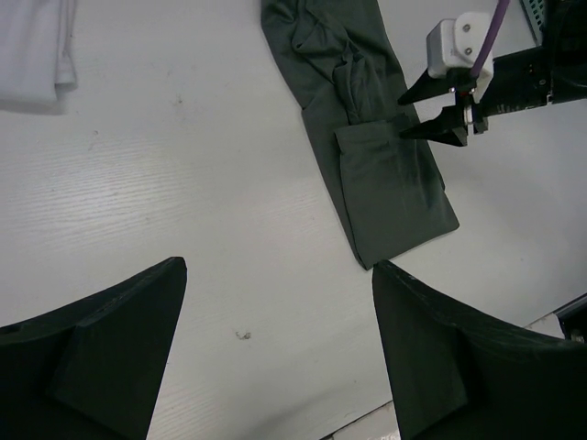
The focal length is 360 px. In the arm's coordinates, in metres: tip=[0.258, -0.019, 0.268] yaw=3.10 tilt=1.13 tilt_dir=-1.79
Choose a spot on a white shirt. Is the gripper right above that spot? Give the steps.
White shirt: pixel (31, 55)
Where the gripper would land: (202, 288)
Gap right in the image ≈ -0.174 m
Gap up in the image ≈ 0.212 m
Image right, in the arm's axes = (cos(yaw), sin(yaw)) = (cos(3.10), sin(3.10)) = (-0.999, 0.042)
Image up, in the arm's axes = (-sin(yaw), cos(yaw)) = (-0.042, -0.999)
Move = gap right × image right + gap up × image up = -0.174 × (-0.999, 0.042) + 0.212 × (-0.042, -0.999) = (0.165, -0.219) m
Target = tip + move = (0.258, -0.019) + (0.165, -0.219) = (0.423, -0.238) m
Length of the move = √(0.165² + (-0.219)²) = 0.274 m
Lined up (within 0.02 m)? 0.274 ≥ 0.02, so no
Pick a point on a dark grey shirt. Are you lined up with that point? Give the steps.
Dark grey shirt: pixel (385, 182)
Where the gripper would land: (202, 288)
Gap right in the image ≈ 0.223 m
Gap up in the image ≈ 0.138 m
Image right, in the arm's axes = (cos(yaw), sin(yaw)) = (cos(3.10), sin(3.10)) = (-0.999, 0.042)
Image up, in the arm's axes = (-sin(yaw), cos(yaw)) = (-0.042, -0.999)
Move = gap right × image right + gap up × image up = 0.223 × (-0.999, 0.042) + 0.138 × (-0.042, -0.999) = (-0.229, -0.128) m
Target = tip + move = (0.258, -0.019) + (-0.229, -0.128) = (0.029, -0.147) m
Length of the move = √((-0.229)² + (-0.128)²) = 0.262 m
Lined up (within 0.02 m)? 0.262 ≥ 0.02, so no
